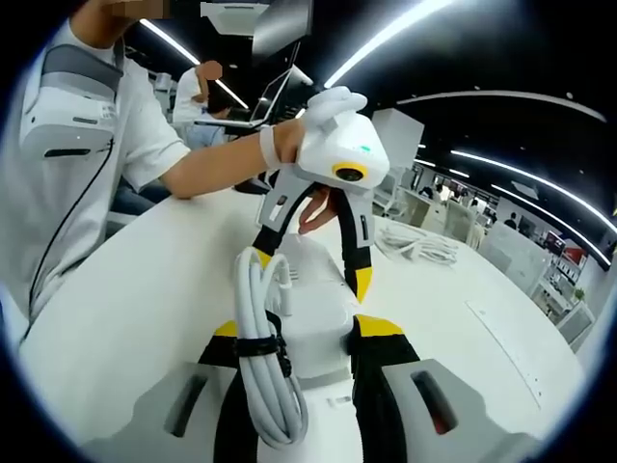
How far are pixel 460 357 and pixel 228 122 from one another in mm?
815

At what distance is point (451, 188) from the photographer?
4069 millimetres

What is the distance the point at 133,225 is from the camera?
0.728 feet

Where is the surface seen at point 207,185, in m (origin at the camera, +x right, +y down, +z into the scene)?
(-0.178, -0.080, 0.323)

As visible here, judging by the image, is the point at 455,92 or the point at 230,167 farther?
the point at 455,92

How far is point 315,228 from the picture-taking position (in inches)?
9.76

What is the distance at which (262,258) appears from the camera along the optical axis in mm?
178

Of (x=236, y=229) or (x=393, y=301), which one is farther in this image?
(x=236, y=229)

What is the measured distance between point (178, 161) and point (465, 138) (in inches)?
201.15

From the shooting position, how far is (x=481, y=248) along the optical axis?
4.283 ft

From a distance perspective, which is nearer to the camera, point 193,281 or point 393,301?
point 193,281

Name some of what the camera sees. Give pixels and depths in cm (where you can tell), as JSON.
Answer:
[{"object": "charger", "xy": [318, 318], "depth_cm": 9.6}, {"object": "open laptop", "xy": [264, 96]}]

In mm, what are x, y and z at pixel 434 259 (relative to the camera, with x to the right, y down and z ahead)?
(307, 71, 425)

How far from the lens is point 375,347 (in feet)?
0.24

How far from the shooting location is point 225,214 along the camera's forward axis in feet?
1.16

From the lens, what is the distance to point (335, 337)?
93mm

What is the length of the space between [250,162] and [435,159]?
17.876 ft

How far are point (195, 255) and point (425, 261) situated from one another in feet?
1.52
